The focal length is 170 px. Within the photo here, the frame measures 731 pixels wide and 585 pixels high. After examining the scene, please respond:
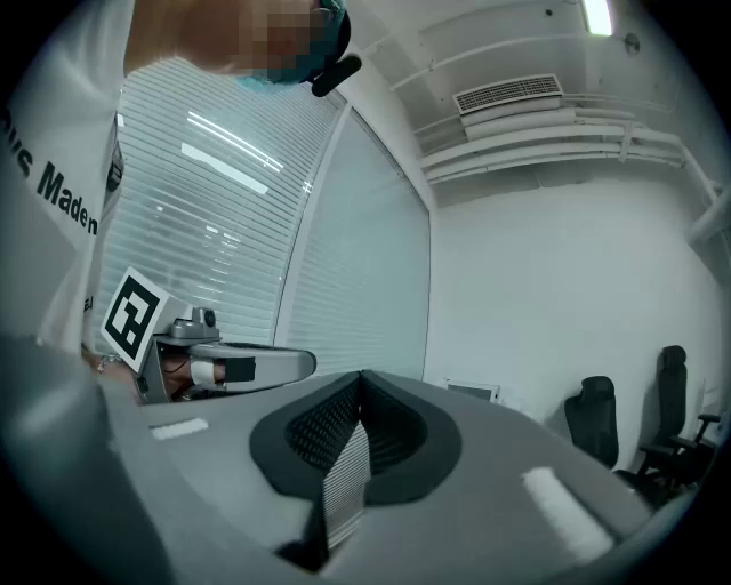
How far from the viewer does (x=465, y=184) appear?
183.8 cm

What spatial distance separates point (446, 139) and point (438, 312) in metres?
2.010

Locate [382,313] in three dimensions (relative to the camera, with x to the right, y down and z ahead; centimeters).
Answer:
(8.5, 12.6, 90.4)

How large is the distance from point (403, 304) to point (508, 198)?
179.8 cm

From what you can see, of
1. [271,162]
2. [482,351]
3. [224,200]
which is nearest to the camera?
[224,200]

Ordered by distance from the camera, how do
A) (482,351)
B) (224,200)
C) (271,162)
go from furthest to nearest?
(482,351) > (271,162) > (224,200)

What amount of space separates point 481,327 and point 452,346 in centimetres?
33.1

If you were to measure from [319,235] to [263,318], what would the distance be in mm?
338

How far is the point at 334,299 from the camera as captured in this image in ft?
2.113

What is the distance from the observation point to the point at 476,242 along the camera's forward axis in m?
1.627

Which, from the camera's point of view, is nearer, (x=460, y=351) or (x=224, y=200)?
(x=224, y=200)

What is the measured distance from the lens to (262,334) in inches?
16.08

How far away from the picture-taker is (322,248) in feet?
1.984

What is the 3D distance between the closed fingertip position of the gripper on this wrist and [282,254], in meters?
0.457

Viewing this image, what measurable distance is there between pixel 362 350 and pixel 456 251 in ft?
5.165

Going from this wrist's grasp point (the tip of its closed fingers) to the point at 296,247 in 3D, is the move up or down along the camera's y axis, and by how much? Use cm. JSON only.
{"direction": "up", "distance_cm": 18.4}

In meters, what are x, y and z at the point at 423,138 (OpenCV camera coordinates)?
(0.691, -1.827, 1.632)

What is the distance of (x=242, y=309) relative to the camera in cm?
37.1

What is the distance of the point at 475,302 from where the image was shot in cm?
151.4

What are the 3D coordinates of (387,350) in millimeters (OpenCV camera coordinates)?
(123, 340, 938)

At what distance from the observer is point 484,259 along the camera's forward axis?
1.542m

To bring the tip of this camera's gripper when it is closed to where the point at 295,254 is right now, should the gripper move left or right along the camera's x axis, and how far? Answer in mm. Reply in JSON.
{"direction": "left", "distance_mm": 208}

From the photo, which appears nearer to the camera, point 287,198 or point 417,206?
point 287,198

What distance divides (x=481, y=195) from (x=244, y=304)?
2.419 meters

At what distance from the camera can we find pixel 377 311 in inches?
34.16

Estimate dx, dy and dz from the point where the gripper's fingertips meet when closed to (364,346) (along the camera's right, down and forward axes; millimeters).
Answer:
(2, 212, 673)

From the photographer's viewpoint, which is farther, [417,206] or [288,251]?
[417,206]
